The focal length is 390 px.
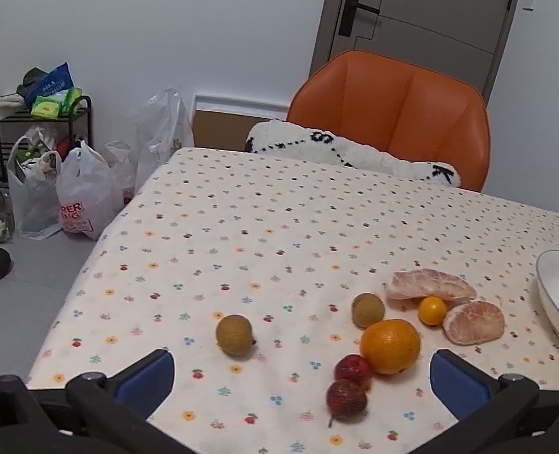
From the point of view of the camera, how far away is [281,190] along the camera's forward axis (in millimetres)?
479

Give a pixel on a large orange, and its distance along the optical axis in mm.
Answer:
(390, 346), 238 mm

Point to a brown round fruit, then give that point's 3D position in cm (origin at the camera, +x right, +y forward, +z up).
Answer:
[234,335], at (-3.0, 24.7, -7.0)

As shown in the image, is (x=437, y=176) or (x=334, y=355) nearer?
(x=334, y=355)

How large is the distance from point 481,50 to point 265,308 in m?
1.838

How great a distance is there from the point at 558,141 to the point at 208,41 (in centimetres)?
149.6

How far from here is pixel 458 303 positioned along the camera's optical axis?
321 mm

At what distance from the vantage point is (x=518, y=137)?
1.428 m

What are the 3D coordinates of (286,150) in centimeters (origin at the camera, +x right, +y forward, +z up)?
(1.5, 82.8, 16.4)

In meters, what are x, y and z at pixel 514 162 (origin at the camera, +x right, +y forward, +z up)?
(1.000, 1.441, 0.297)

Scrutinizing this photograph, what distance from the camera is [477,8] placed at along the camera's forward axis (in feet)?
4.747

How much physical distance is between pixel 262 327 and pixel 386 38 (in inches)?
64.95

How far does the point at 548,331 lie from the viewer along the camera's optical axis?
31.8cm

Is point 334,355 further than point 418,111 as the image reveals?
No

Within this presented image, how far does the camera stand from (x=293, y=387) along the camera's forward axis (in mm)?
238

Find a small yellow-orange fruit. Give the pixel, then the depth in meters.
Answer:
[432, 311], 0.299 meters

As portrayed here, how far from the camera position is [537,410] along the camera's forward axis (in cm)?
7.3

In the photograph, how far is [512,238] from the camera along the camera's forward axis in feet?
1.560

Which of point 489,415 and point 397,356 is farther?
point 397,356

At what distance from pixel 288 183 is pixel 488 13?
5.475 feet

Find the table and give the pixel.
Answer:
(255, 236)
